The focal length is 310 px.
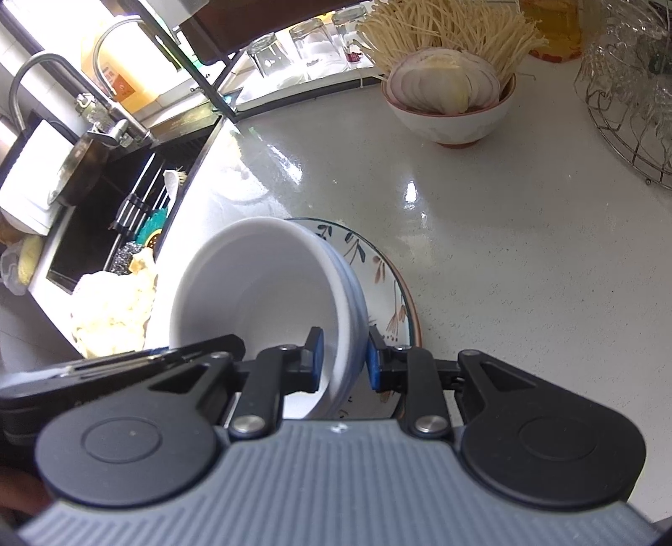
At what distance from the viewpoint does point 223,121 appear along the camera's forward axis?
0.474m

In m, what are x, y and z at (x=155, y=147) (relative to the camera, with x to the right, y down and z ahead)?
(-0.420, -0.250, 0.584)

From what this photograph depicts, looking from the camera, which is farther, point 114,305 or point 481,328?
point 114,305

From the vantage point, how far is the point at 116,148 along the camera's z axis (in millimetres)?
723

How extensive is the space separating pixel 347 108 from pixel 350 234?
223 millimetres

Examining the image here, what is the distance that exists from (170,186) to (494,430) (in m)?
0.651

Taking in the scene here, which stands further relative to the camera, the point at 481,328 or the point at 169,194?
the point at 169,194

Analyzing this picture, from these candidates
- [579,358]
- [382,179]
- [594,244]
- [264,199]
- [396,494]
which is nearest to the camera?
[396,494]

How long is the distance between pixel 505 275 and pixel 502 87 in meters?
0.149

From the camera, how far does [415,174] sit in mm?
275

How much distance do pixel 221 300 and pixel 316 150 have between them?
22.2 centimetres

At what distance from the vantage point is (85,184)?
66.4 cm

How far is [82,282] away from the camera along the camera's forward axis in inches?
16.74

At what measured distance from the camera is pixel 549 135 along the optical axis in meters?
0.237

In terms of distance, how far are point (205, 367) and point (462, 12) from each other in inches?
12.21

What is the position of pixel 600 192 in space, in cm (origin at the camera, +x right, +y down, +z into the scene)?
(22.6, -5.7, 19.6)

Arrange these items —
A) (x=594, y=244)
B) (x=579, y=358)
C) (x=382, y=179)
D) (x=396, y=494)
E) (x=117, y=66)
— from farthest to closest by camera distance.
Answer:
(x=117, y=66) → (x=382, y=179) → (x=594, y=244) → (x=579, y=358) → (x=396, y=494)

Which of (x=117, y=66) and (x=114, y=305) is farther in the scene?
(x=117, y=66)

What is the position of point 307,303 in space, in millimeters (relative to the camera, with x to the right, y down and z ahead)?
(-19, 26, 181)

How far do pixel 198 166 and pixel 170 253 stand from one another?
0.156 m

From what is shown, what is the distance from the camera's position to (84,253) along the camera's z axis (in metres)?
0.750

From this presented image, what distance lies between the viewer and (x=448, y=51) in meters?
0.181

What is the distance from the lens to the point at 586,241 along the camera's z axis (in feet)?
0.618
